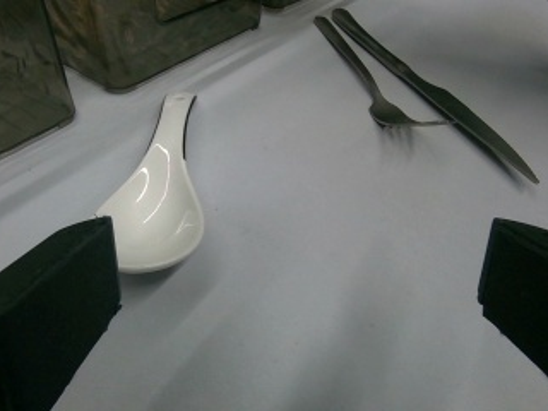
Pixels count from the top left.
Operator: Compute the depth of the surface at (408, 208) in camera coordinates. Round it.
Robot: It's roughly 0.19 metres from the lens.
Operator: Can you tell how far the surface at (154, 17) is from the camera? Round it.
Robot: Its depth is about 0.21 metres.
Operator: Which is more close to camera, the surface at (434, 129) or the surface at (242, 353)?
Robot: That would be the surface at (242, 353).
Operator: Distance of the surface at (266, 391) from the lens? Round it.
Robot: Maybe 0.12 metres.
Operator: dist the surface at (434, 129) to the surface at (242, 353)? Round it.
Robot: The distance is about 0.18 metres.
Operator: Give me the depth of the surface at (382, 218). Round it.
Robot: Looks like 0.18 metres.
